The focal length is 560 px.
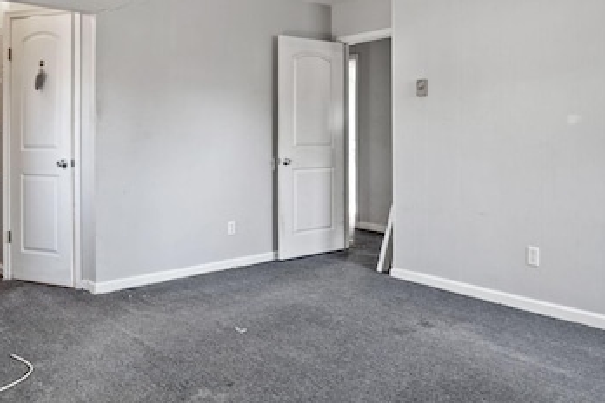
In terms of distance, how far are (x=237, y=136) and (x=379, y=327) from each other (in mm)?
2184

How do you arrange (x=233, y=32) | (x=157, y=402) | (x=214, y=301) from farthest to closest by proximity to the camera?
(x=233, y=32) → (x=214, y=301) → (x=157, y=402)

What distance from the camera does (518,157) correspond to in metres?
3.65

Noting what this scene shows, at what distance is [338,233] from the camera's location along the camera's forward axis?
5.49m

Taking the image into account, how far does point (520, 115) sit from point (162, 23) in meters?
2.74

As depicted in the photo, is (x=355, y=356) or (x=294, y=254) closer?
(x=355, y=356)

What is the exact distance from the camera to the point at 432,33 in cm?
405

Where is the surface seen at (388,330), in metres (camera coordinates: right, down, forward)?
(0.50, 0.74, 3.32)

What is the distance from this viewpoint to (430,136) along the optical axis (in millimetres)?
4159

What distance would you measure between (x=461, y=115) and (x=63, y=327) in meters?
2.93

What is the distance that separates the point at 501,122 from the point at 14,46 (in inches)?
148

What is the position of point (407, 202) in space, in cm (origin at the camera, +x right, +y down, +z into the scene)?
(83, 0, 438)

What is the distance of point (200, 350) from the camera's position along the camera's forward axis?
9.96ft

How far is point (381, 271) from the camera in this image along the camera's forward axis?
469 centimetres

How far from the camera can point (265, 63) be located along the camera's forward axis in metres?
4.90

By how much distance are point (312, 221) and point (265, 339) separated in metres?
2.18

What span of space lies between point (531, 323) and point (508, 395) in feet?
3.44

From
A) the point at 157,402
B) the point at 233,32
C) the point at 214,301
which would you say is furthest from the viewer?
the point at 233,32

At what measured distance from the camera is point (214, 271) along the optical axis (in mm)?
4703

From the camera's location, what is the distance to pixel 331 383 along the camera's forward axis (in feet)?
8.65

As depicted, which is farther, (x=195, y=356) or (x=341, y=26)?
(x=341, y=26)

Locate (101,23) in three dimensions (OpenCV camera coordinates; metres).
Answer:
(-1.45, -1.30, 3.97)

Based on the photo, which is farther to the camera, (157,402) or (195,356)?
(195,356)
